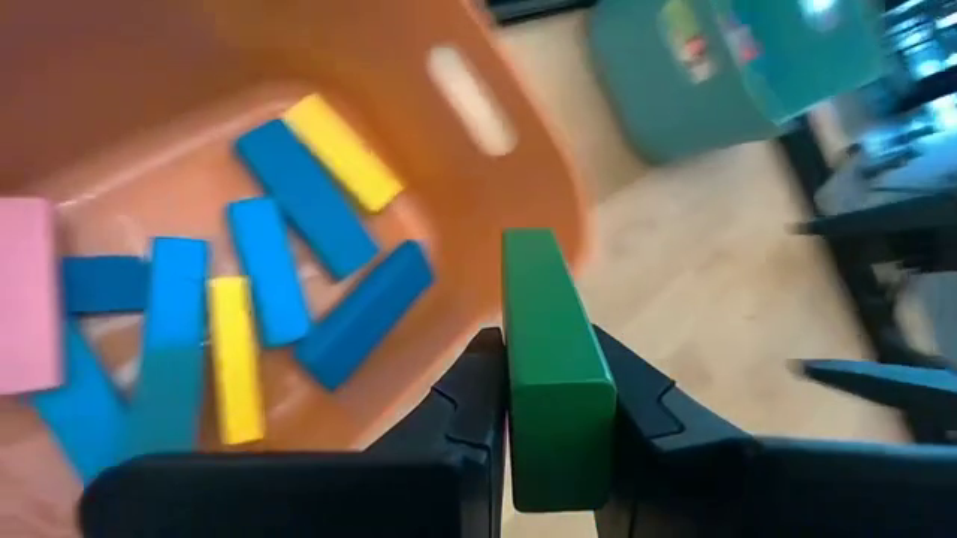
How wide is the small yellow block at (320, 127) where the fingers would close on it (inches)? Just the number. 1.0
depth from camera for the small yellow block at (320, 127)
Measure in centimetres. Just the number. 26.9
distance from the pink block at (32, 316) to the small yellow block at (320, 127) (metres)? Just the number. 0.153
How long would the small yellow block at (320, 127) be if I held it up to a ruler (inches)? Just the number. 2.8
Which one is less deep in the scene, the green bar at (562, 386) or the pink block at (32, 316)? green bar
